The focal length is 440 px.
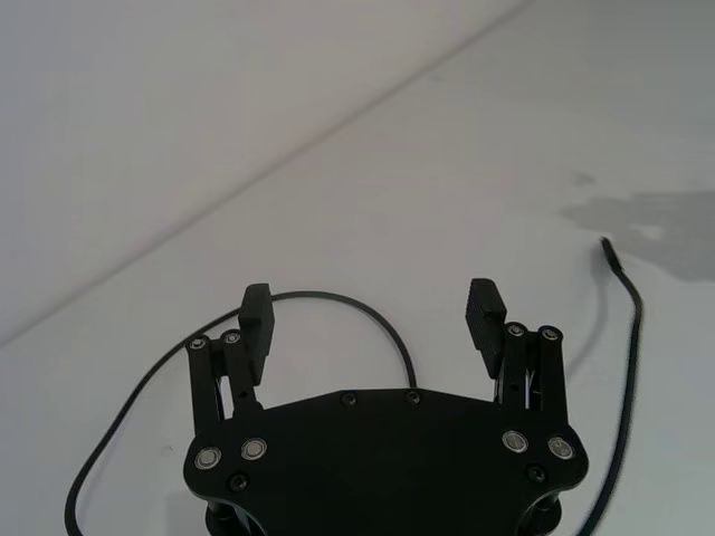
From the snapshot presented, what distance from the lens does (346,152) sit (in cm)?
51.9

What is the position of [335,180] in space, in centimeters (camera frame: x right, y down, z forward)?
(-2.3, -9.7, 47.9)

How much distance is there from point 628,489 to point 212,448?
0.22 meters

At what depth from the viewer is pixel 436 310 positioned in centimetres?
33.2

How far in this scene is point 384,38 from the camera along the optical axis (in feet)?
1.78

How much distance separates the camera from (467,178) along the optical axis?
18.08 inches

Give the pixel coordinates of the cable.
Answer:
(637, 318)

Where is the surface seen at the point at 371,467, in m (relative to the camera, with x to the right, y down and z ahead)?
(0.003, 0.044, 0.097)

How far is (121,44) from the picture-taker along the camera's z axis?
34.4 centimetres

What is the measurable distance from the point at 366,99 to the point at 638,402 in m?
0.44

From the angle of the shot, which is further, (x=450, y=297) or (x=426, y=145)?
(x=426, y=145)

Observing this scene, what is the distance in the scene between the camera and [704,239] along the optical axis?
345mm

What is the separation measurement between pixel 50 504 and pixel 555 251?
0.40 m

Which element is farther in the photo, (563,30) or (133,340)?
(563,30)

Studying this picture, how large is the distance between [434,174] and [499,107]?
0.18 meters

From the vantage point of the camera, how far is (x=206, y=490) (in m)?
0.09

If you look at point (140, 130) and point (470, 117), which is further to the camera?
point (470, 117)

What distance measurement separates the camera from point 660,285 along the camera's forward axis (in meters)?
0.32
